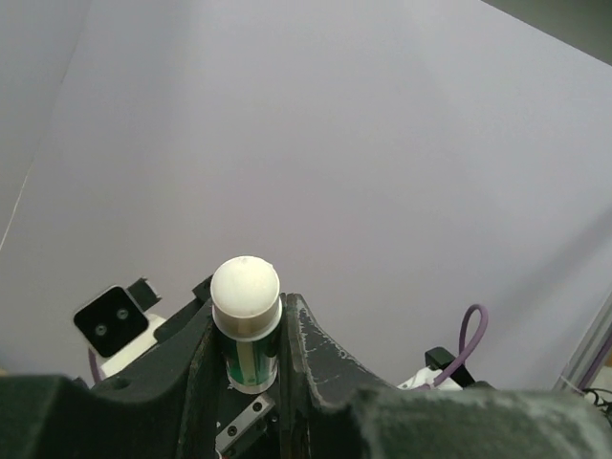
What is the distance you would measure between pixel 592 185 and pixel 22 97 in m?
0.95

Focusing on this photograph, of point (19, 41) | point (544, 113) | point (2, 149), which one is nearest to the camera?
point (19, 41)

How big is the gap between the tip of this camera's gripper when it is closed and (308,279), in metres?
0.59

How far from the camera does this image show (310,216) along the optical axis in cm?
71.6

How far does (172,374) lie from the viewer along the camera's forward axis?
0.247 ft

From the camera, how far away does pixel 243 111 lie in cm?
69.5

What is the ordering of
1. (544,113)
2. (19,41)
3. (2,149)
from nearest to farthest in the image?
(19,41) < (2,149) < (544,113)

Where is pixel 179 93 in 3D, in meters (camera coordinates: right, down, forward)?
(-0.218, -0.233, 0.692)

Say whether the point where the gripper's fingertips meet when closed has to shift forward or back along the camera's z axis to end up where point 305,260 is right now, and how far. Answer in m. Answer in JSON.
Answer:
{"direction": "forward", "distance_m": 0.578}

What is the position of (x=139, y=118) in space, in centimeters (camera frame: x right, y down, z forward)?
(-29.1, -19.4, 69.8)

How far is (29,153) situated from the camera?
0.70m

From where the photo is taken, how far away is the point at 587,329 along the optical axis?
0.75m

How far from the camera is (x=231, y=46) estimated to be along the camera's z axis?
682mm

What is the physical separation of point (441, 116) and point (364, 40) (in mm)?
177

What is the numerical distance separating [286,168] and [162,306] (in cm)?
33.7

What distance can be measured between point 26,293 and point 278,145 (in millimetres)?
546

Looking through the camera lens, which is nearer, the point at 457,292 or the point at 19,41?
the point at 19,41

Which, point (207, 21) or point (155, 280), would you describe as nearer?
point (207, 21)

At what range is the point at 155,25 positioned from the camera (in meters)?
0.68

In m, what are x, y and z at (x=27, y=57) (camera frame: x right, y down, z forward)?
(-0.431, -0.265, 0.604)

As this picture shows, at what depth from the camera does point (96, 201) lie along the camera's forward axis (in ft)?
2.34

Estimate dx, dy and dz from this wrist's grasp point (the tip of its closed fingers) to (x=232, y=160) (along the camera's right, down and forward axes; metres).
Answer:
(-0.110, -0.145, 0.557)

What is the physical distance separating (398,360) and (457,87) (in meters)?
0.48

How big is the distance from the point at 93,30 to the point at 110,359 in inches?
24.80

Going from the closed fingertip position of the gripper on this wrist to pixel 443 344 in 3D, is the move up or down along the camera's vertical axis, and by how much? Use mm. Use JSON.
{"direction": "down", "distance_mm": 181}

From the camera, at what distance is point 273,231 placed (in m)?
0.72

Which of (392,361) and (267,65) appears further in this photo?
(392,361)
